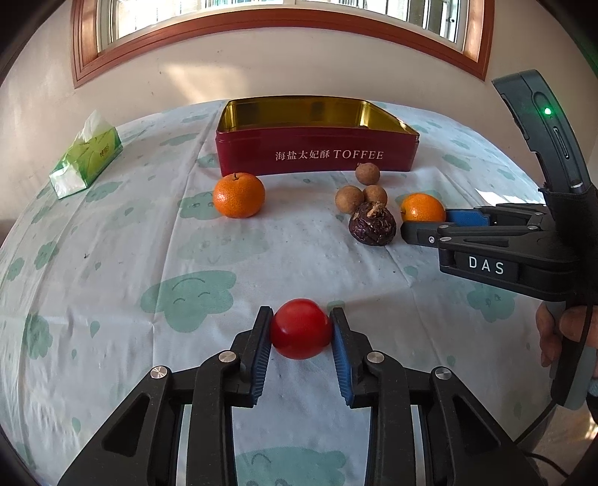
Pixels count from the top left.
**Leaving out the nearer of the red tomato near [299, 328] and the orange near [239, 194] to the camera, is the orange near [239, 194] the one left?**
Yes.

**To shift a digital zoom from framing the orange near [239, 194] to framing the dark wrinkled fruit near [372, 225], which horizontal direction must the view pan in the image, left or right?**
Right.

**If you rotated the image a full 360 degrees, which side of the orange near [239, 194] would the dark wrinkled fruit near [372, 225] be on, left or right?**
Right.

